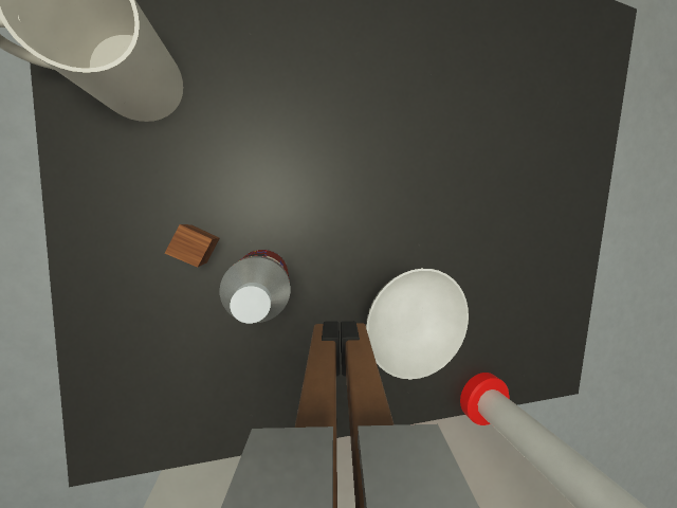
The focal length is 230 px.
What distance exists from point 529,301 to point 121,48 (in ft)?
2.275

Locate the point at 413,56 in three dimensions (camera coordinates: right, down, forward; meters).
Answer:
(0.106, -0.282, 0.334)

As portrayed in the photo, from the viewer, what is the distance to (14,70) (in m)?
0.737

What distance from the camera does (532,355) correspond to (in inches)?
17.90

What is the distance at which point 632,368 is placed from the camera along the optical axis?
5.435 ft

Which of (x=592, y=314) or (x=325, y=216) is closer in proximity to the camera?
(x=325, y=216)

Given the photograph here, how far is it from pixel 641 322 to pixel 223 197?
2.670 meters

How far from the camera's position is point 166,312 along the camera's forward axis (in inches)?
11.60

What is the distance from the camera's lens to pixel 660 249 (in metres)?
1.588

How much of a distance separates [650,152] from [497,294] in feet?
6.836

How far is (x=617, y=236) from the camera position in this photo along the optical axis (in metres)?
1.473

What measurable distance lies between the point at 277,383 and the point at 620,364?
2.478 meters

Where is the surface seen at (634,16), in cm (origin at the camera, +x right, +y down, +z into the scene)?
(53.4, -42.9, 42.3)

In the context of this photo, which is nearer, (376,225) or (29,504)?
(376,225)

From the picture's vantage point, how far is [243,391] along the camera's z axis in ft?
1.078

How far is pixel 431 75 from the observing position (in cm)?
34.4

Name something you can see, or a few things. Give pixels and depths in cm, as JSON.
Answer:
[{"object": "bowl", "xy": [417, 323], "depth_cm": 38.0}, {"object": "bottle", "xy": [253, 293], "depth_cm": 18.3}, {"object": "cube", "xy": [191, 245], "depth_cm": 26.1}, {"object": "mug", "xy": [95, 43], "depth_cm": 24.5}]

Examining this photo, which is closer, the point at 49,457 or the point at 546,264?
the point at 546,264
